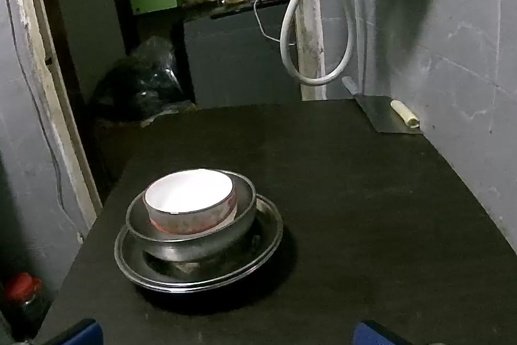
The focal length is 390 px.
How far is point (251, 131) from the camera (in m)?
0.64
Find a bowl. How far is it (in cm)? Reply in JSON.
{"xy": [192, 201], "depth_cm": 34.2}
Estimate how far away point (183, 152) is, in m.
0.61
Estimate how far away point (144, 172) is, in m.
0.57
